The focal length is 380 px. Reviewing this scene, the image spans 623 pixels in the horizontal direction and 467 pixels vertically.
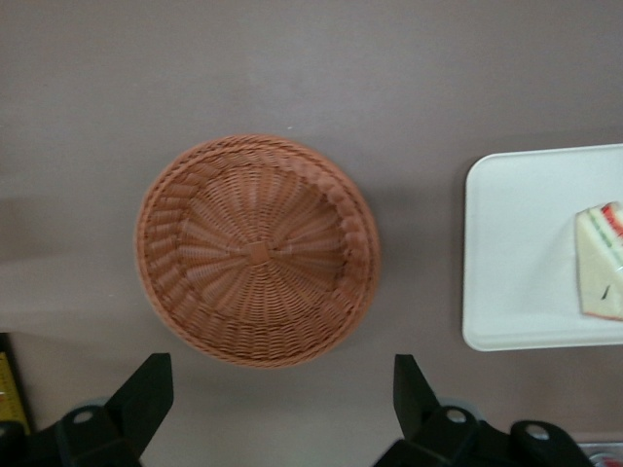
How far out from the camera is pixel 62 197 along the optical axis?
0.49 meters

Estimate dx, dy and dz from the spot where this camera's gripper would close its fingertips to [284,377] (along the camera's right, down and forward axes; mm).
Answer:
(-31, 153, 391)

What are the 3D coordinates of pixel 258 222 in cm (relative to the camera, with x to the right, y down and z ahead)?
(-7.0, -2.1, 47.9)

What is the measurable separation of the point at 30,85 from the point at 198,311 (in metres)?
0.35

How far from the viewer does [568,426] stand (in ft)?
1.82

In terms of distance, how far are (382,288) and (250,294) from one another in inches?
6.96

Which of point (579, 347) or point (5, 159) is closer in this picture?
point (5, 159)

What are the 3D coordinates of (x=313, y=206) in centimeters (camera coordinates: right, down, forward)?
(0.0, -3.9, 46.9)

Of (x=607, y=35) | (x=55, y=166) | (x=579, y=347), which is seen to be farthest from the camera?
(x=579, y=347)

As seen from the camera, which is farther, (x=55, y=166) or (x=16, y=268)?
(x=16, y=268)

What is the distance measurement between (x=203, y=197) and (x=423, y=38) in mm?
320

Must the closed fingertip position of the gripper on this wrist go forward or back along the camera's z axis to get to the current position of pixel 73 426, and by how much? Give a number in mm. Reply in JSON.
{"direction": "back", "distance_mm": 64}

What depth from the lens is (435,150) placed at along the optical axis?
457 mm

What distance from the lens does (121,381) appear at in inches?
22.46

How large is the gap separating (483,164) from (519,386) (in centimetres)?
32.7

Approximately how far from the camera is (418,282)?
19.86 inches

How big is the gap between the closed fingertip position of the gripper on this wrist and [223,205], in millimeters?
341

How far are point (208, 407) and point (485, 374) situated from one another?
413 mm

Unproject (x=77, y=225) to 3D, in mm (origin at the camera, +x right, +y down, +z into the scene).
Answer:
(-319, -18, 505)

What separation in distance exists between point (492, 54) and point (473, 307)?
31.4 cm

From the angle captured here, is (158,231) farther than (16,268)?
No

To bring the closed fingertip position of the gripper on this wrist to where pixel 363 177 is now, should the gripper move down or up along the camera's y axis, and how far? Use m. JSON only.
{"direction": "up", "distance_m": 0.128}

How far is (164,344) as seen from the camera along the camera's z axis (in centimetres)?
54.9

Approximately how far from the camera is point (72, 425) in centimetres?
9.9

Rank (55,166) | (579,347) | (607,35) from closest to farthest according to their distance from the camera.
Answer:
(607,35) < (55,166) < (579,347)

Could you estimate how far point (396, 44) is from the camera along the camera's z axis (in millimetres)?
428

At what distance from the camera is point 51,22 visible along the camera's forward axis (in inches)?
17.30
